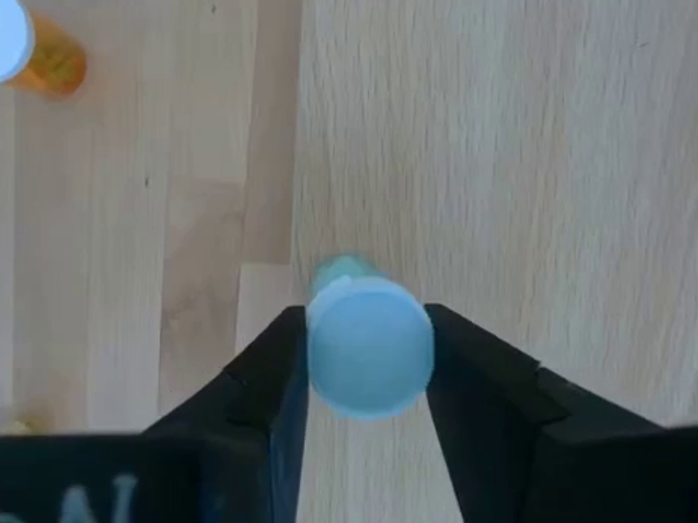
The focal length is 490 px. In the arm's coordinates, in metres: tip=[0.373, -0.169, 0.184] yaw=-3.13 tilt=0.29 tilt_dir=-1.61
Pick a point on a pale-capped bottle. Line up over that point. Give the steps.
Pale-capped bottle: pixel (365, 344)
Spot straight below the gripper: (360, 335)
Offset right in the image ≈ 0.000 m
Offset up in the image ≈ 0.001 m
Image right, in the arm's axes = (cos(yaw), sin(yaw)) = (cos(-3.13), sin(-3.13)) = (-1.000, -0.012)
Image up, in the arm's axes = (-sin(yaw), cos(yaw)) = (0.012, -1.000)
Move = offset right × image right + offset up × image up = 0.000 × (-1.000, -0.012) + 0.001 × (0.012, -1.000) = (0.000, -0.001) m
New position = tip + move = (0.373, -0.169) + (0.000, -0.001) = (0.373, -0.170) m
Distance to move = √(0.000² + (-0.001)²) = 0.001 m
Lined up before moving (within 0.02 m)? 0.001 < 0.02, so yes
